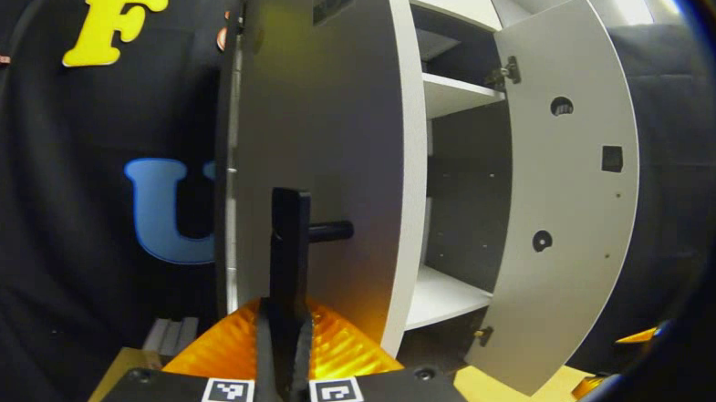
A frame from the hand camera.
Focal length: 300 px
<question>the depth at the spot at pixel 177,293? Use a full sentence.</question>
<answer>The spot at pixel 177,293 appears at a camera distance of 57.6 cm.</answer>
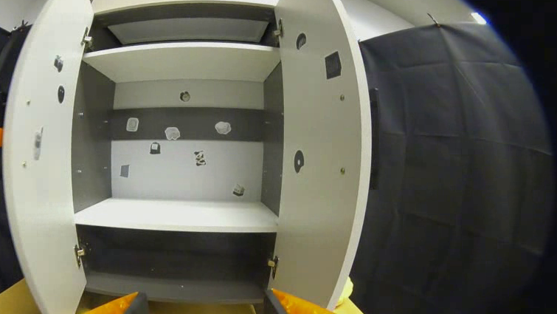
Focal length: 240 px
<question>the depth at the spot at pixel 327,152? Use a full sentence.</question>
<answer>The spot at pixel 327,152 appears at a camera distance of 31.7 cm.</answer>
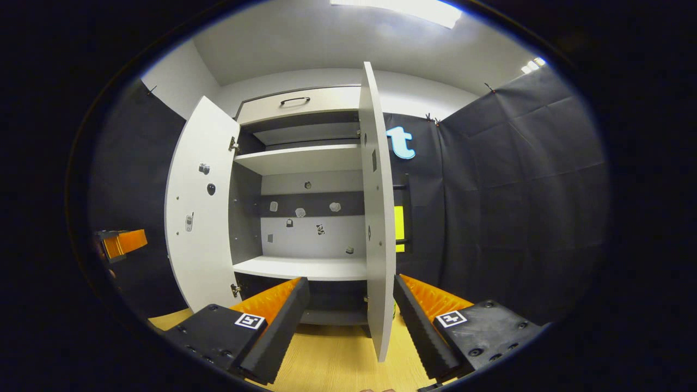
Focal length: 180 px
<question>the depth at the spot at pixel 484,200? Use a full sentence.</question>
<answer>The spot at pixel 484,200 appears at a camera distance of 76.6 cm.</answer>
